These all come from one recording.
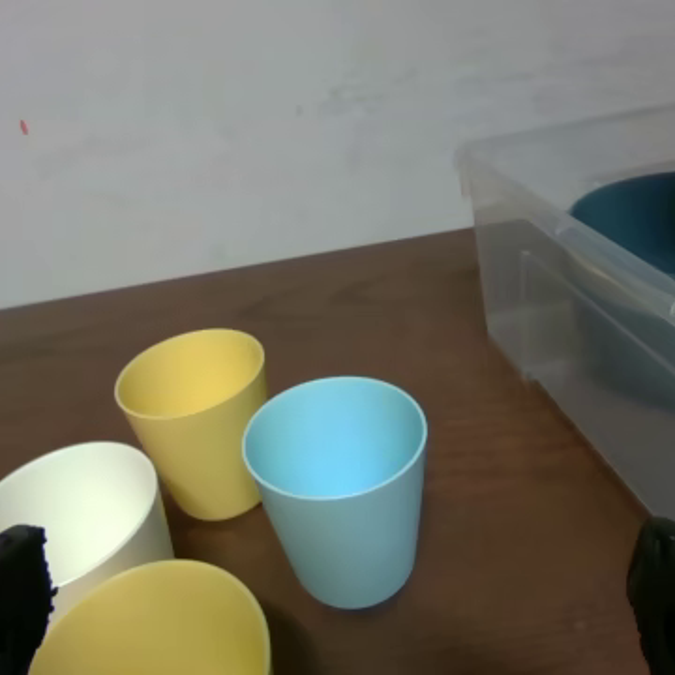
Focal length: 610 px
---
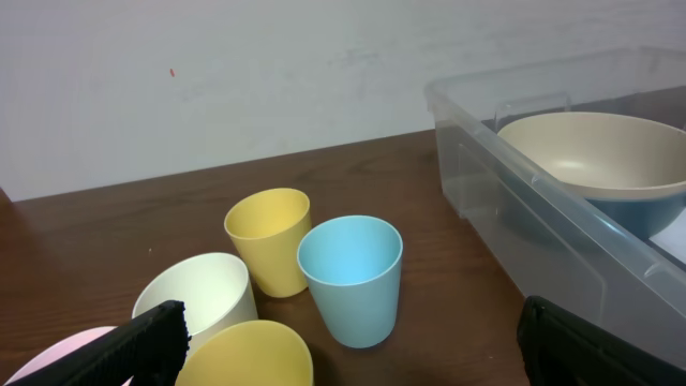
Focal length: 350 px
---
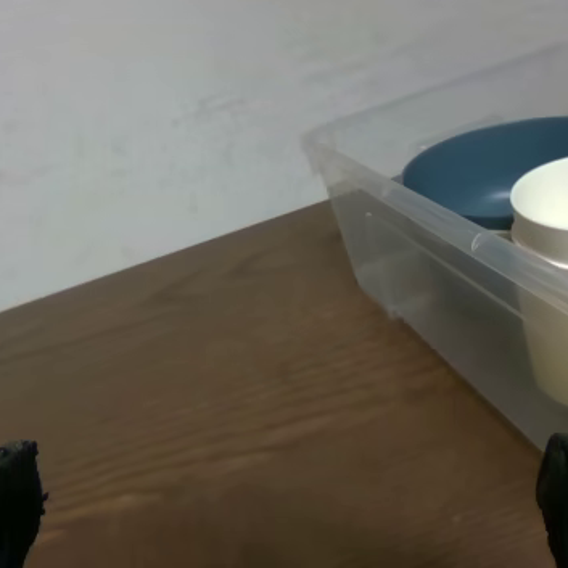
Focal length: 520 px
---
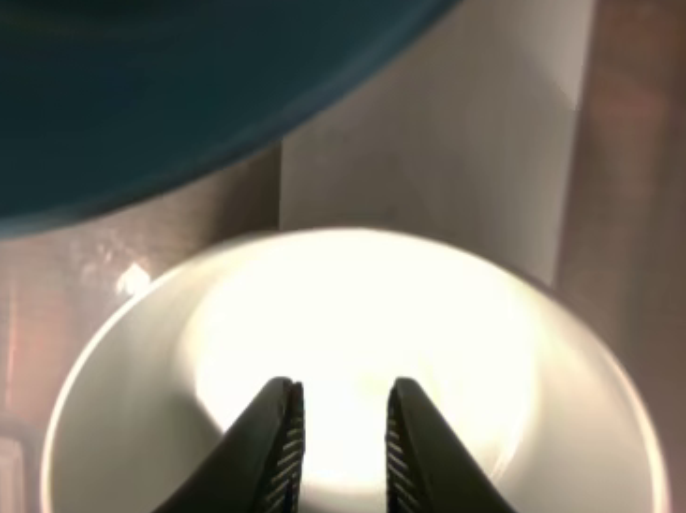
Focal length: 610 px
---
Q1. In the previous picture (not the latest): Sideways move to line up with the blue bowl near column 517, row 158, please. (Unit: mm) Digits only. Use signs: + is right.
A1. +192

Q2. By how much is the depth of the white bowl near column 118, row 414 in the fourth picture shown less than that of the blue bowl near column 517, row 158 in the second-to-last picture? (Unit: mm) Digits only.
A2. 271

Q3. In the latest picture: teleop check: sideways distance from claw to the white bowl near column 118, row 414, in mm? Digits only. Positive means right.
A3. -53

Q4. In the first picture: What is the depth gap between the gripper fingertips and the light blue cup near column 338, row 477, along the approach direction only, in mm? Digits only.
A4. 171

